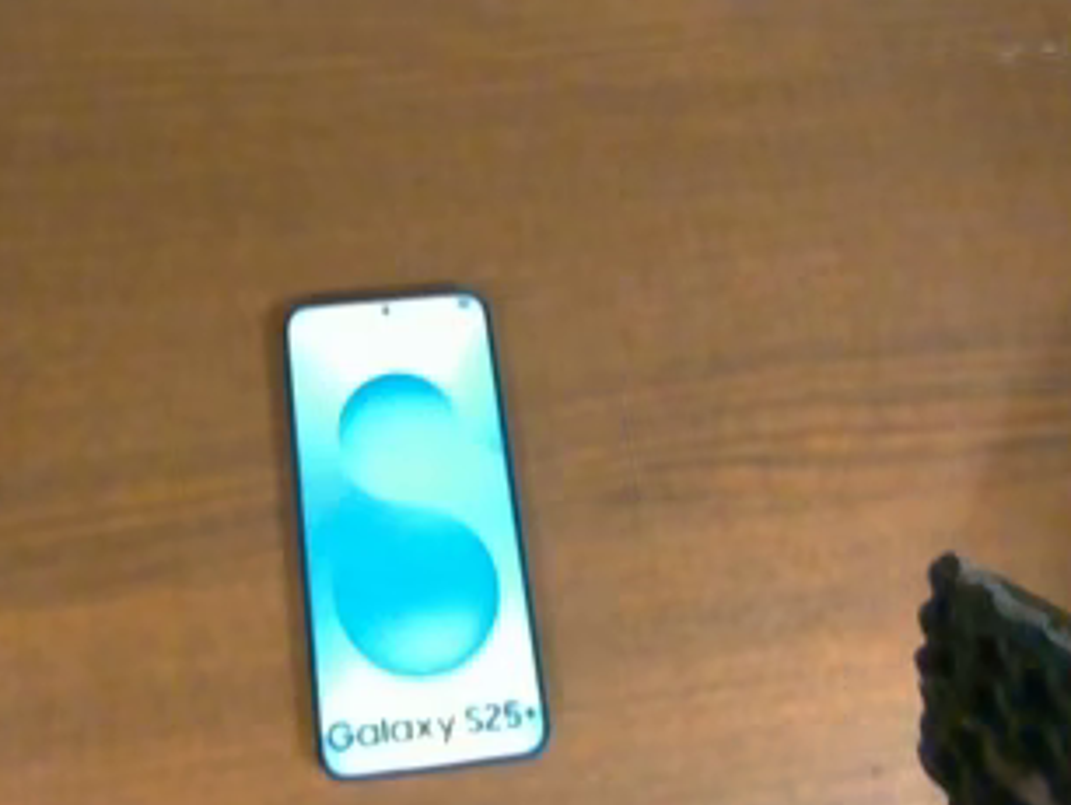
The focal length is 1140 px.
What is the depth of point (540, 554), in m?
0.400
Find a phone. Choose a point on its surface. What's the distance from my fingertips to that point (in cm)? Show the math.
Where the fingertips would meet: pixel (384, 640), depth ≈ 9.5 cm
Phone: pixel (414, 565), depth ≈ 39.1 cm
Ahead = object depth - fingertip depth = 39.1 - 9.5 = 29.6 cm
Right of the fingertips ≈ 0.7 cm
Down from the fingertips ≈ 7.9 cm
Straight-line distance = √(ahead² + right² + down²) = √(29.6² + 0.7² + 7.9²) = 30.6 cm
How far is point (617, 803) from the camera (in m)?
0.372
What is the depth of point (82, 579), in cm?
38.3
